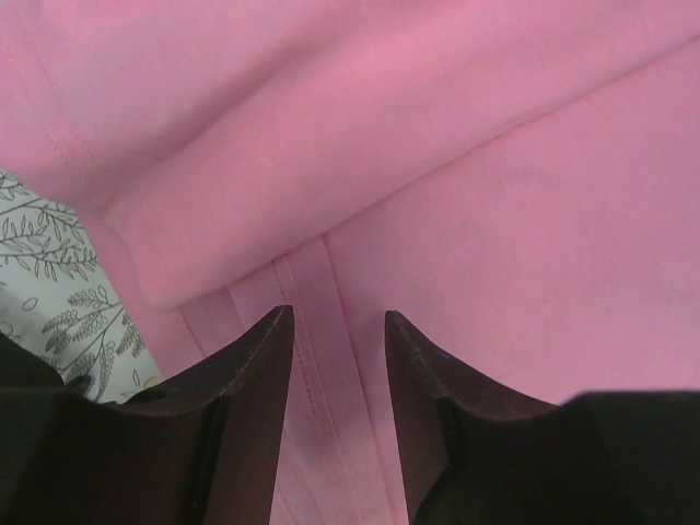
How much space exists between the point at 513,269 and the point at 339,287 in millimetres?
62

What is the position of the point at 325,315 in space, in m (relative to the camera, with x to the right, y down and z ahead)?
(-0.006, 0.018, 0.156)

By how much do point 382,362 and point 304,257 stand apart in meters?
0.049

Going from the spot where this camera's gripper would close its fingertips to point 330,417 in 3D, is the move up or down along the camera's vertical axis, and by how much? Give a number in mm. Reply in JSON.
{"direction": "down", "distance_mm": 39}

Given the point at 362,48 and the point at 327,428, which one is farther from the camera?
the point at 327,428

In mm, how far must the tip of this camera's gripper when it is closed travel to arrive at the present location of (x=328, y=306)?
8

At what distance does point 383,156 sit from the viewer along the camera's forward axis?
0.142m

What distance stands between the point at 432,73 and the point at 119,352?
158 mm

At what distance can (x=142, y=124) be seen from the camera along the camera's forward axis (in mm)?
132

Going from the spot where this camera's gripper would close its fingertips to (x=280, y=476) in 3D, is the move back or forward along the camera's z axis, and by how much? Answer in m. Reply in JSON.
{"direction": "forward", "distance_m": 0.021}

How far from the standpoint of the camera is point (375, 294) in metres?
0.154

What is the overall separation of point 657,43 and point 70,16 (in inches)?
7.38

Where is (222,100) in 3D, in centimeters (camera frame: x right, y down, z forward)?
(-3.8, -5.3, 13.6)

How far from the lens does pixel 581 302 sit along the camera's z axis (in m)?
0.152

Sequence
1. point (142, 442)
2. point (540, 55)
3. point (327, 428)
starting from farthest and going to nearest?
point (327, 428)
point (540, 55)
point (142, 442)

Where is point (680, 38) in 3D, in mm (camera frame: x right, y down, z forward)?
(106, -71, 133)

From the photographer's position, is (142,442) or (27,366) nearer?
(142,442)

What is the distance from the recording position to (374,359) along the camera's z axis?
16.0cm

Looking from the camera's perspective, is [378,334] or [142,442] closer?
[142,442]

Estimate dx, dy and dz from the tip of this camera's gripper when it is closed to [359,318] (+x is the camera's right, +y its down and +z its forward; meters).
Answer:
(0.008, 0.001, 0.008)

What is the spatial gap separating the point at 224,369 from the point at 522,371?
114 millimetres

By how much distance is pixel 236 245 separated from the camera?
0.148 metres

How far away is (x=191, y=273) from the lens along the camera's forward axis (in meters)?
0.148

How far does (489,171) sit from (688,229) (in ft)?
0.230

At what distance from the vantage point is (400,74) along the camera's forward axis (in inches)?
5.34

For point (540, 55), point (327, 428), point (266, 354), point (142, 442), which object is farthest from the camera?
point (327, 428)

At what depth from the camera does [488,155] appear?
0.480 feet
